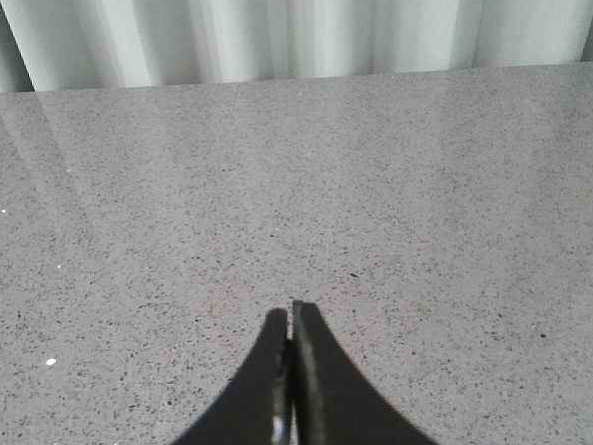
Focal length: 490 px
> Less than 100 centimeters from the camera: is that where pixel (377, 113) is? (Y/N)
Y
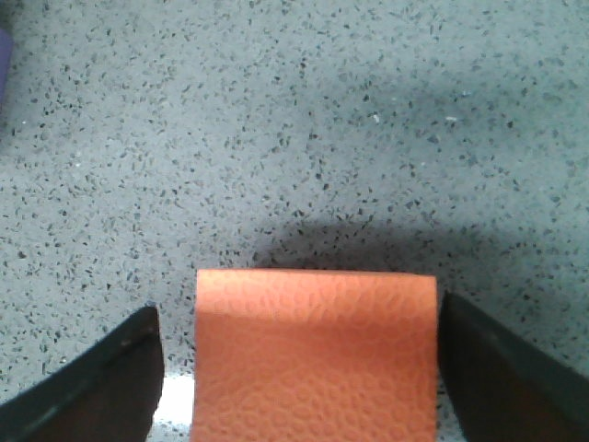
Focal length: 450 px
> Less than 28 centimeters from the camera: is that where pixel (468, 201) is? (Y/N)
Y
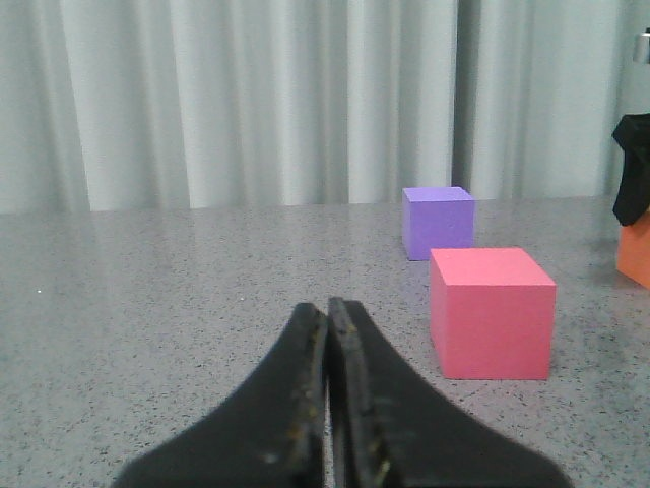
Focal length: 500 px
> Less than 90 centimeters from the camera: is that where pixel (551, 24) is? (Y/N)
Y
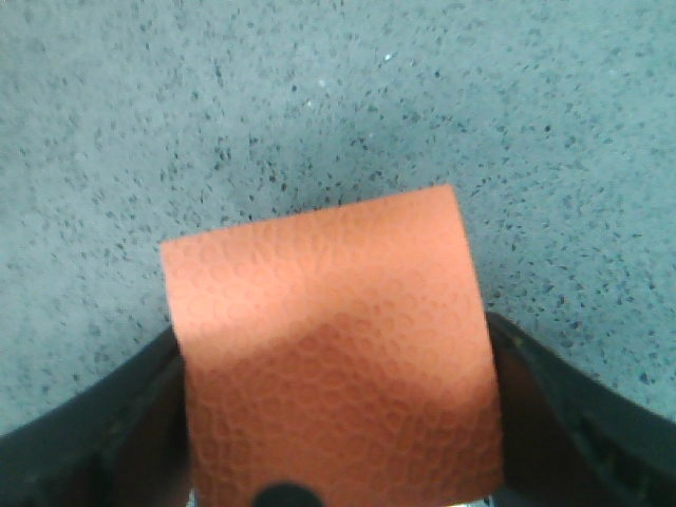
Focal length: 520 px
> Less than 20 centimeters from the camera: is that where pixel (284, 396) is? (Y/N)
Y
